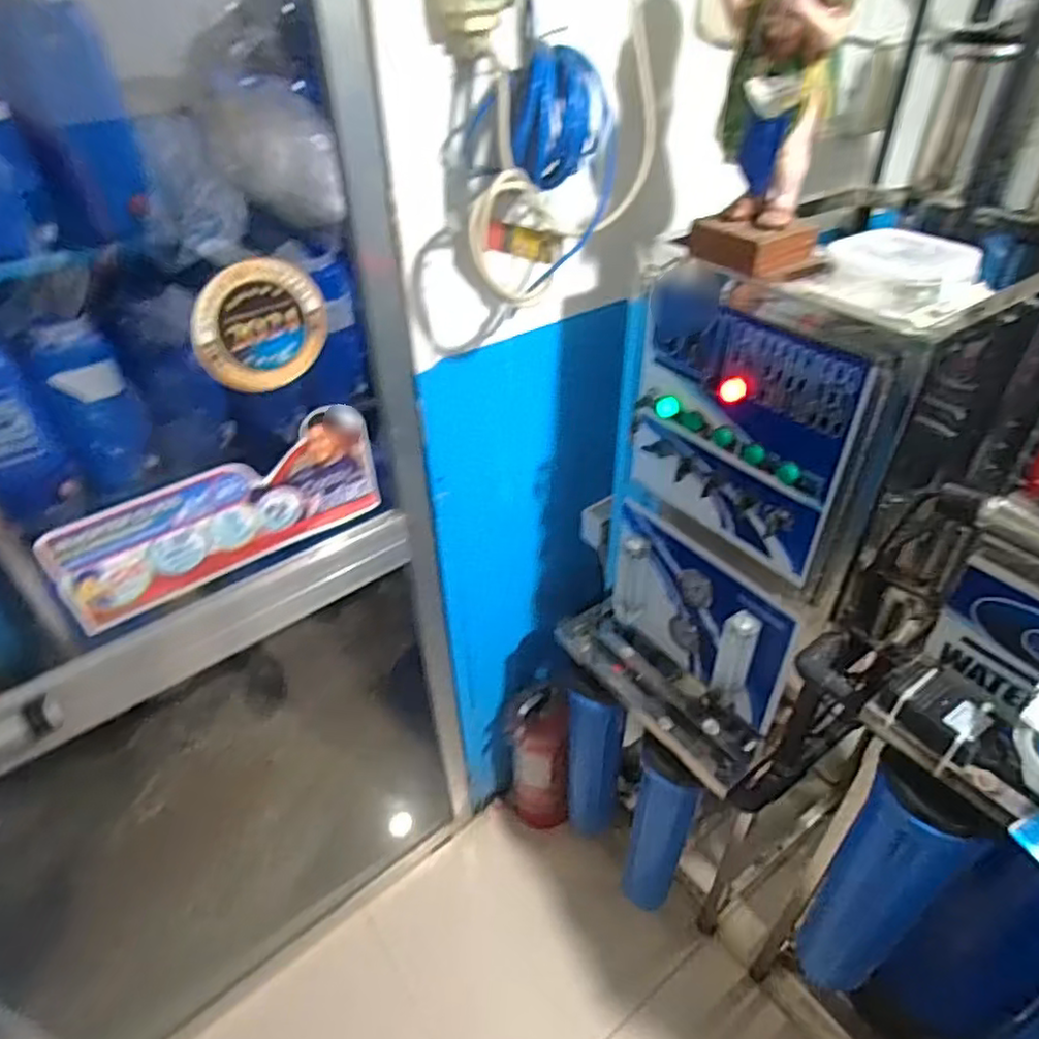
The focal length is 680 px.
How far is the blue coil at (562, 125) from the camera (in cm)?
74.6
